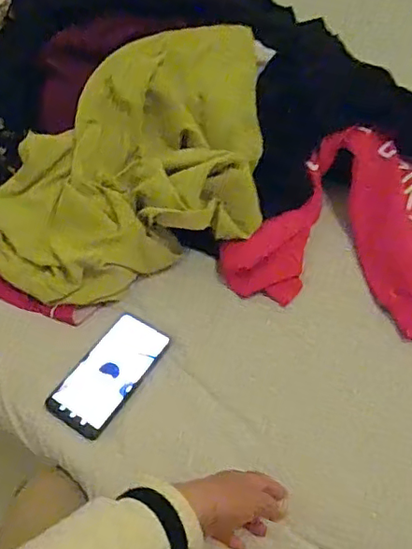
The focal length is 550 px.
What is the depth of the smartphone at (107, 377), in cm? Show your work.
Edge pixels: (150, 325), (67, 426)
Actual span parallel to the image plane ≈ 15.9 cm
Span in the image = √((150 - 67)² + (426 - 325)²) = 131 px
Distance from the camera = focal length × actual span / span in the image = 550 × 15.9 / 131 = 66.8 cm
